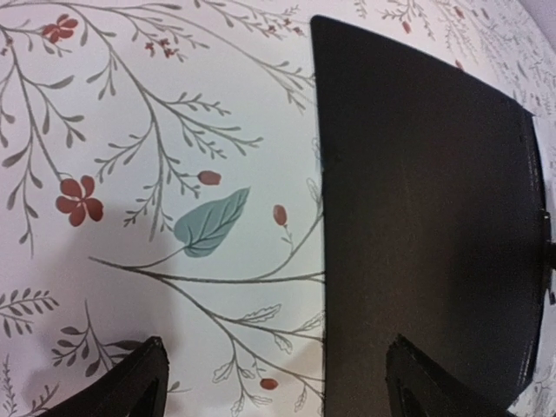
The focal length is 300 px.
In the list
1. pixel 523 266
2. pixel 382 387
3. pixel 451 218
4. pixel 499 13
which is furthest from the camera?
pixel 499 13

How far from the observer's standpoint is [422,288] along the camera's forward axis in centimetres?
14.1

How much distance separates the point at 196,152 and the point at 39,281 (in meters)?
0.078

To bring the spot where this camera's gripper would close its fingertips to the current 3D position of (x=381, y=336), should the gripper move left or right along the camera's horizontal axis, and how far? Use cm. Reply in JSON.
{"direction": "right", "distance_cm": 5.2}

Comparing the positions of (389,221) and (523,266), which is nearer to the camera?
(389,221)

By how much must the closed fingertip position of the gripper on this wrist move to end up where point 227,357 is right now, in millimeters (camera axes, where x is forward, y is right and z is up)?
(11, -19, -7)

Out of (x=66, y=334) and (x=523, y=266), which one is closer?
(x=66, y=334)

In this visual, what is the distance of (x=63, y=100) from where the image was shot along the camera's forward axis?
88 mm

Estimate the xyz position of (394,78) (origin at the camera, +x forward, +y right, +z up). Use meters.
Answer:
(0.145, 0.066, 0.070)

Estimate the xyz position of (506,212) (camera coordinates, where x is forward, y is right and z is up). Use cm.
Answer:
(18.2, 18.0, -0.6)

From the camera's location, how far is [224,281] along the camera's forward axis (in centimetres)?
10.6

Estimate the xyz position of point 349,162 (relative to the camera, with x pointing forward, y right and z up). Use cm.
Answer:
(12.9, 3.3, 1.9)

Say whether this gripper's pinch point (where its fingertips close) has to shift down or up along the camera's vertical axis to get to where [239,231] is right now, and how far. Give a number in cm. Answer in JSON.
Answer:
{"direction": "up", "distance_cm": 4.2}

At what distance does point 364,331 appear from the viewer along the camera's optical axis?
4.96 inches

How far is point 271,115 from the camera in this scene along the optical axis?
0.387 ft

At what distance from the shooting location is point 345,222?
12.6 centimetres

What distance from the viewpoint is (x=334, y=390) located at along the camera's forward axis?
0.390ft

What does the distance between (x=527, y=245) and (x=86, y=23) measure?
341 mm

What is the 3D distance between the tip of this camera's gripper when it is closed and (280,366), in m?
0.024

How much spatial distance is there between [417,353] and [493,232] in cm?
14.9

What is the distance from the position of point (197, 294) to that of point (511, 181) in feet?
0.799

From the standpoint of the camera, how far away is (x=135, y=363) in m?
0.072

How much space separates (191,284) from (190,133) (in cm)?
5.6

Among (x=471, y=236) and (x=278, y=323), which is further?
(x=471, y=236)

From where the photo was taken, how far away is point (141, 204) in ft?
0.321

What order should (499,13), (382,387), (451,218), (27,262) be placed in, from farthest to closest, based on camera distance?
(499,13) > (451,218) > (382,387) > (27,262)

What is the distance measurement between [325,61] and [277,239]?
0.087 m
